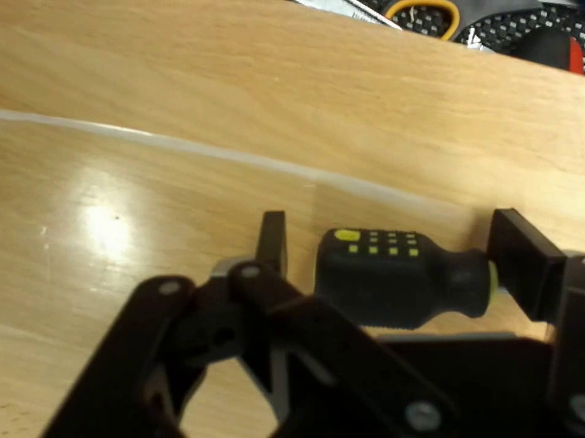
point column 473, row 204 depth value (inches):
7
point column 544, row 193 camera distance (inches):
7
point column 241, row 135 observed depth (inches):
7
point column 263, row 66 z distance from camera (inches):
7
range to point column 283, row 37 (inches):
7
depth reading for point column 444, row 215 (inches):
7
